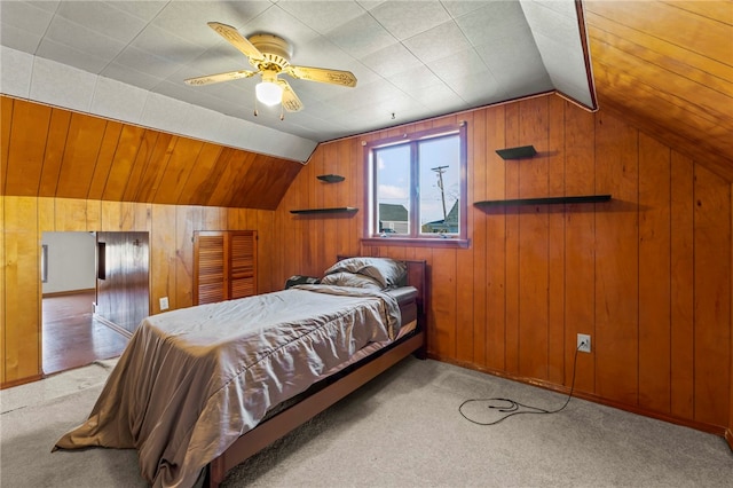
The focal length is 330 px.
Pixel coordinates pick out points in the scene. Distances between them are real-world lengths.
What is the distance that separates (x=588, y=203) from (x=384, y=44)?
1881 millimetres

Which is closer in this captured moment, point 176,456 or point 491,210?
point 176,456

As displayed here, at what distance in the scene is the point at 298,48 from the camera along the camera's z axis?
2021 millimetres

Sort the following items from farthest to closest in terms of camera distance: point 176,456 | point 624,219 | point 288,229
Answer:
point 288,229, point 624,219, point 176,456

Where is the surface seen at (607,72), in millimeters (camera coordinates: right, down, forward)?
(1279, -908, 1737)

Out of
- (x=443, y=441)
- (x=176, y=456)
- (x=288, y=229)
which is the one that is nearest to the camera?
(x=176, y=456)

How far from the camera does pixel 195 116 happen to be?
9.89 ft

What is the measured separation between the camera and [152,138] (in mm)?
2965

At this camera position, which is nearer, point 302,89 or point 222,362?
point 222,362

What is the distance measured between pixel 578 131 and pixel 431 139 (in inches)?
51.1

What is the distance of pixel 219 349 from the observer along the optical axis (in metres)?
1.55

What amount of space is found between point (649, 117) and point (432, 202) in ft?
5.88

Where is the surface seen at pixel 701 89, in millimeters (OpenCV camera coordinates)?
(1291, -594, 1263)

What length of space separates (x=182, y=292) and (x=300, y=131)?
7.52ft

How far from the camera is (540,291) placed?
8.87ft

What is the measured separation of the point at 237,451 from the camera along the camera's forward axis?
157 cm

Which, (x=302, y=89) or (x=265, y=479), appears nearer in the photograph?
(x=265, y=479)

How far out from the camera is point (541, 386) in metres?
2.68

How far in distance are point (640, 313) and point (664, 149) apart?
3.72 ft

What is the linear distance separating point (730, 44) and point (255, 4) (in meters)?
1.83

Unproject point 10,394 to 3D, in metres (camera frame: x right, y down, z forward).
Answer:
(-2.75, 1.16, 2.53)

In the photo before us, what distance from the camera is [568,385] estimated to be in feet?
8.45

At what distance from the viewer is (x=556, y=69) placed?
2121 mm
